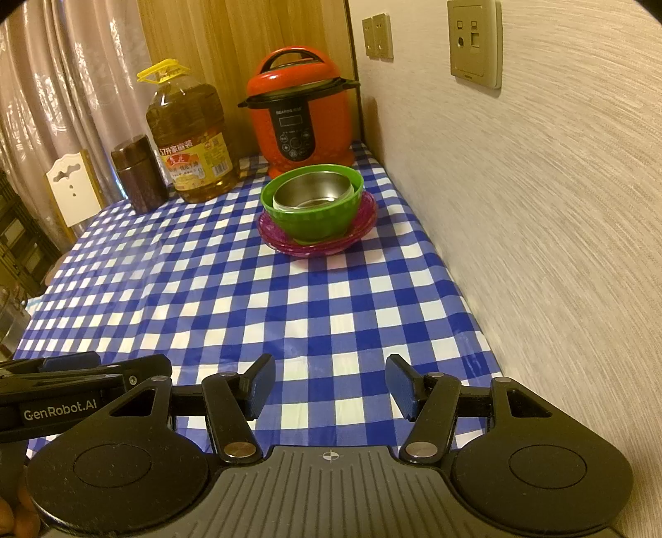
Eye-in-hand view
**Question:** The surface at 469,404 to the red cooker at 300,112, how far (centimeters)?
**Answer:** Looks like 57.2 cm.

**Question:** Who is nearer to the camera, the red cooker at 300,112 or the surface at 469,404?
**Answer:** That's the surface at 469,404.

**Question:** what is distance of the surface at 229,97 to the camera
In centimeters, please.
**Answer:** Depth: 66.1 cm.

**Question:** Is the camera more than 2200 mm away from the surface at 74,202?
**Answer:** no

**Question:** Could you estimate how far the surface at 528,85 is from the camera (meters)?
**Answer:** The depth is 0.154 m.

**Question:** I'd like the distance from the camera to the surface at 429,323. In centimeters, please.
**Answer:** That's 34.7 cm.

